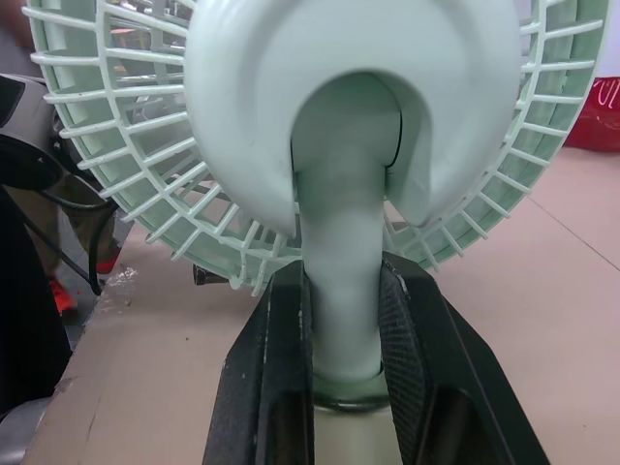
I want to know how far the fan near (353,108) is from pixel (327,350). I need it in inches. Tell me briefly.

That's roughly 2.2 in.

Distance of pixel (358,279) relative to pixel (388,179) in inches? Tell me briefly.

Around 0.9 in.

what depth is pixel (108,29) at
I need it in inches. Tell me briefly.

The depth is 3.1 in.

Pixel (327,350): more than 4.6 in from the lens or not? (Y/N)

N

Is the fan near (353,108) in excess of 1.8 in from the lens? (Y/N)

Y

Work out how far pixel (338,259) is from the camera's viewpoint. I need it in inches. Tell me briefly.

3.1 in from the camera.

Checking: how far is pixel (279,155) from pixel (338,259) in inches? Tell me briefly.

That's roughly 1.1 in.

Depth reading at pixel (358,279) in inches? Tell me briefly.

Looks like 3.2 in.

